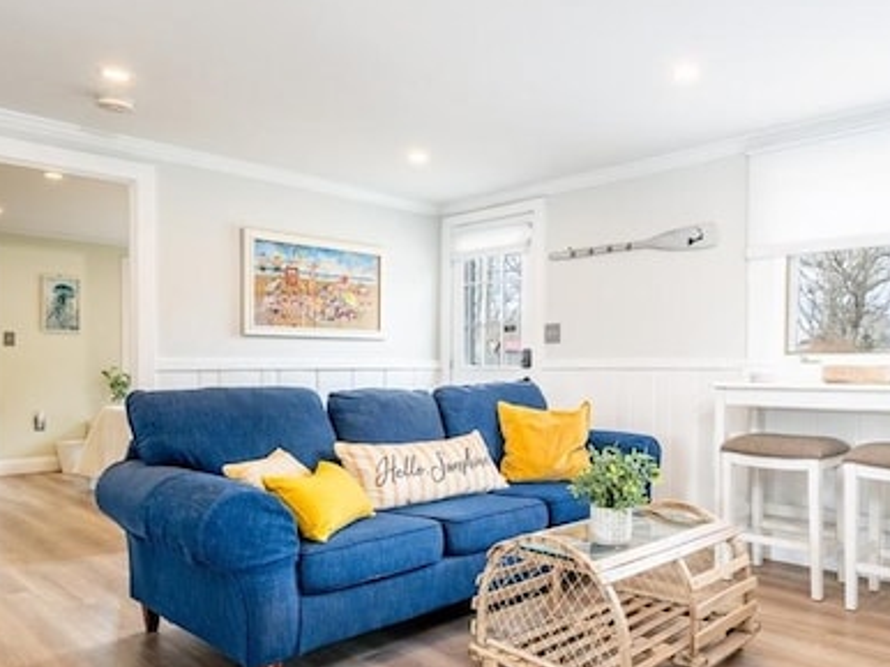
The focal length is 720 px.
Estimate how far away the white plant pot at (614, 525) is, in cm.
236.5
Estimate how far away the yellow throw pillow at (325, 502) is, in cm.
235.2
